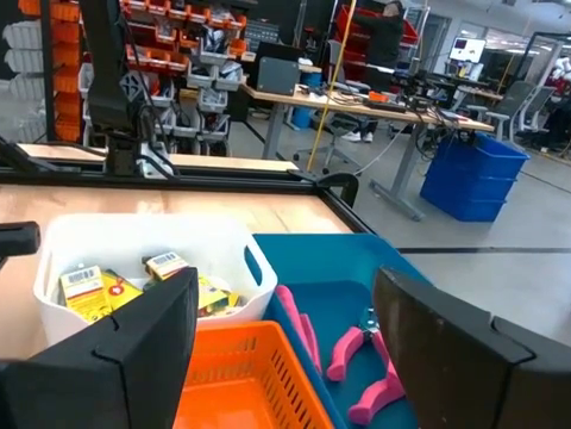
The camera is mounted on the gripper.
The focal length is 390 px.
Prompt: How far is the orange tray at (248, 389) in front of your fingers, counting only the gripper's forward direction?
Response: Approx. 0.159 m.

Prompt: pointing at the orange tray at (248, 389): required horizontal and vertical move
Response: Left 0.010 m, down 0.196 m.

